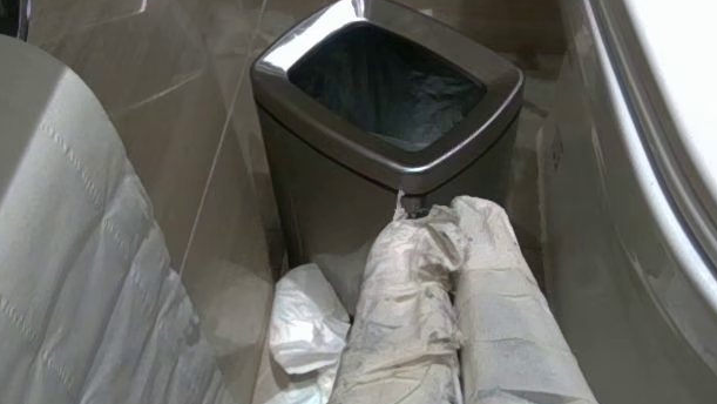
**Can you tell how far the point at [174, 93] is from the camera?
[A] 23 inches
[B] 15 inches**
[A]

**The point at [474, 17] vs the point at [113, 295], which is nearer the lens?
[A] the point at [474, 17]
[B] the point at [113, 295]**
[B]

**How far does the camera sit from the point at [703, 146]?
[A] 17 inches
[B] 27 inches
[C] 45 inches**
[A]

